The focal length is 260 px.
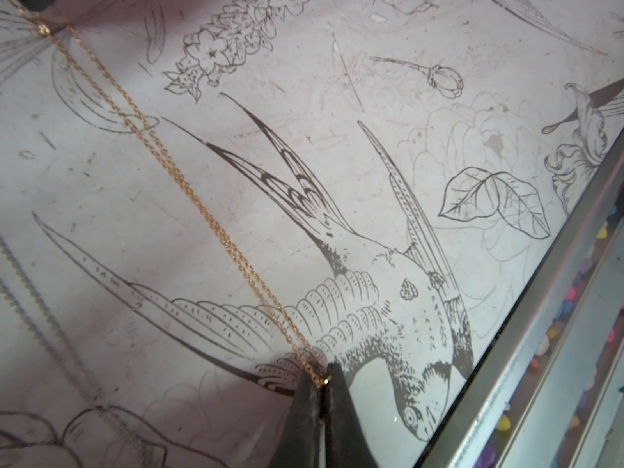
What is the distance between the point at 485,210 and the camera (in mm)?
130

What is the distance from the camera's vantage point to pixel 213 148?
0.110 m

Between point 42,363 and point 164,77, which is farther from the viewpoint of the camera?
point 164,77

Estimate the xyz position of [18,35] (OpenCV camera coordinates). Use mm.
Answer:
(-113, -72, 105)

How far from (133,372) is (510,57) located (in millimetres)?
242

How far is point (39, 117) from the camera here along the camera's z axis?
10.1cm

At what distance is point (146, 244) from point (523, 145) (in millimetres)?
193

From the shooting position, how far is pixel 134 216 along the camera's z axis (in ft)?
0.329

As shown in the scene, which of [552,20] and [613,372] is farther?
[552,20]

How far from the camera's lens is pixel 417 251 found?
0.389ft

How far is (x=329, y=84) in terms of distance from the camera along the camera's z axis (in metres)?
0.127

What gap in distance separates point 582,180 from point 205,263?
209mm

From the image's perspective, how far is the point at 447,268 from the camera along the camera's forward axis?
12.0cm

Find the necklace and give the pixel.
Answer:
(188, 190)

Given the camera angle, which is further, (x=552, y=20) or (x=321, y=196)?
(x=552, y=20)

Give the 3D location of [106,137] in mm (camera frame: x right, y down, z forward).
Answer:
(-78, -35, 104)

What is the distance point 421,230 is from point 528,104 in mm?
110

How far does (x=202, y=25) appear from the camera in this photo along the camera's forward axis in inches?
4.73
